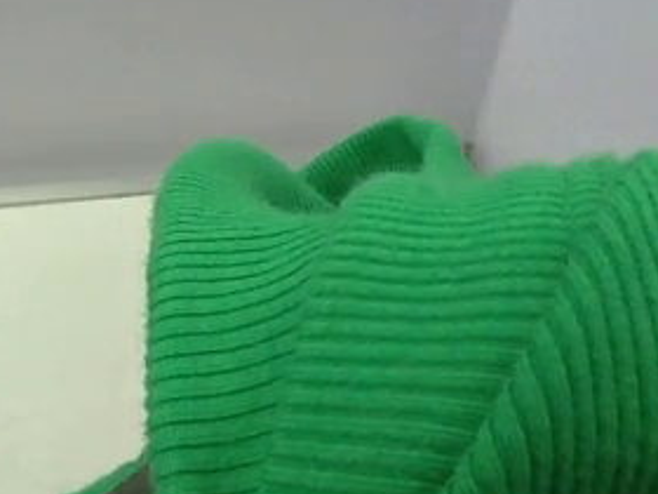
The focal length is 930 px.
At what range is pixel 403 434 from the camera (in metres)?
0.07

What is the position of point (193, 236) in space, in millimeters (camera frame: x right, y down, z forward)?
(-12, -1, 81)

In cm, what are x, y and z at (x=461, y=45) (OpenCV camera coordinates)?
(11.9, -18.1, 83.6)

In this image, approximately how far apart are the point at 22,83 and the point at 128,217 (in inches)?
5.64

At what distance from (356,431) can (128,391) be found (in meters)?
0.65

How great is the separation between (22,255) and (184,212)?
722 millimetres

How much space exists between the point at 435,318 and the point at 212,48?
74.1 cm

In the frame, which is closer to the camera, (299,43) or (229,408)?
(229,408)

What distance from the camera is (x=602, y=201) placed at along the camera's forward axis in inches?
2.98

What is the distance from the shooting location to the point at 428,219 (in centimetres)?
7.7

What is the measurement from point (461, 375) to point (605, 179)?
0.074 feet

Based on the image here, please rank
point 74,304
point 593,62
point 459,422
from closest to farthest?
point 459,422, point 593,62, point 74,304

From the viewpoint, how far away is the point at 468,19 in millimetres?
814

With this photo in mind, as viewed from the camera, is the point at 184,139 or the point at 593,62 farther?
the point at 184,139

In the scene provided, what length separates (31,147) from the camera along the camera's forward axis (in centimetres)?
82.9

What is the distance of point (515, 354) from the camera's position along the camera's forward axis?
69 mm

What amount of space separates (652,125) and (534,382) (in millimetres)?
559

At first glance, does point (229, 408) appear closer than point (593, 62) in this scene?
Yes

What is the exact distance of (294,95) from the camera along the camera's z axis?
84.3 centimetres

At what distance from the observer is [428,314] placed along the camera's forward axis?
2.80 inches

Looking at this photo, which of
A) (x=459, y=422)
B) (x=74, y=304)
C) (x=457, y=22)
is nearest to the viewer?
(x=459, y=422)

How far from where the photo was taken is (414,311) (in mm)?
71

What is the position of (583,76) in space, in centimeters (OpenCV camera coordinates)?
(18.4, -12.3, 67.1)
